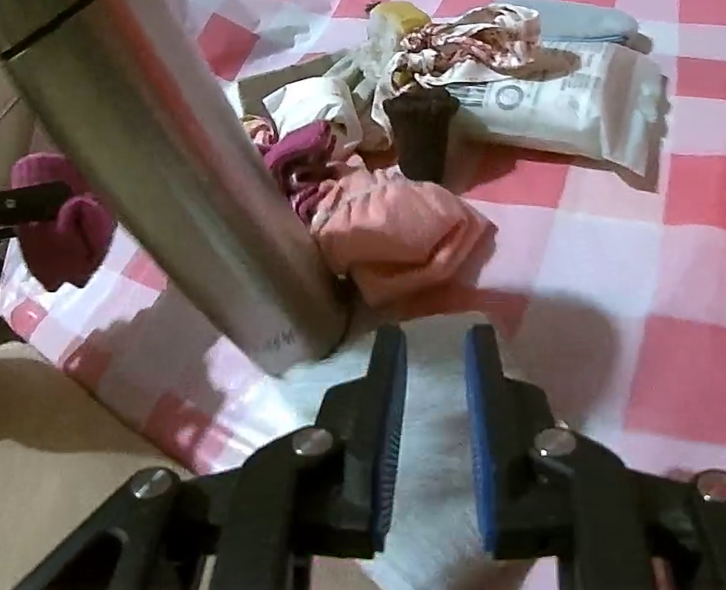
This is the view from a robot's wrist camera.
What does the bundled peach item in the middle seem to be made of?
It seems to be made of soft fabric.

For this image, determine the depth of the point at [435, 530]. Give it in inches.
~7.0 inches.

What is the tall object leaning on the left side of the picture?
It looks like a metal flask or bottle.

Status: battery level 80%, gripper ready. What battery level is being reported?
The reported battery level is 80%.

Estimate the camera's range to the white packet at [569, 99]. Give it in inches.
~9.7 inches.

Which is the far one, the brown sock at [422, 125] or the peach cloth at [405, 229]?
The brown sock.

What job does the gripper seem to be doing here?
Picking up or sorting cloth items

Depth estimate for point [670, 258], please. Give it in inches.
~8.5 inches.

